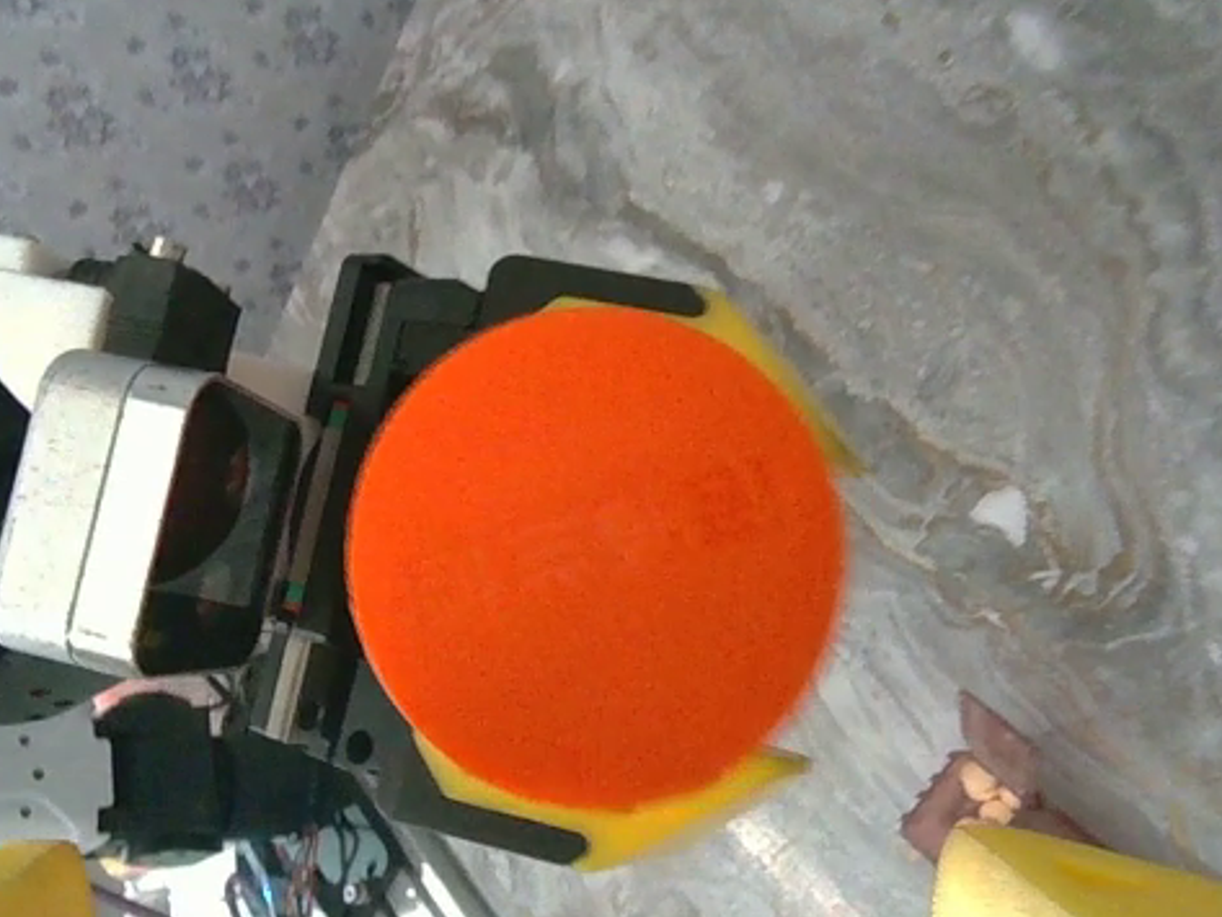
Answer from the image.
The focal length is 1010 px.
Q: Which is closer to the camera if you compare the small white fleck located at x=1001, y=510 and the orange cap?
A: orange cap
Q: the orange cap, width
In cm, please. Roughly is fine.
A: 5
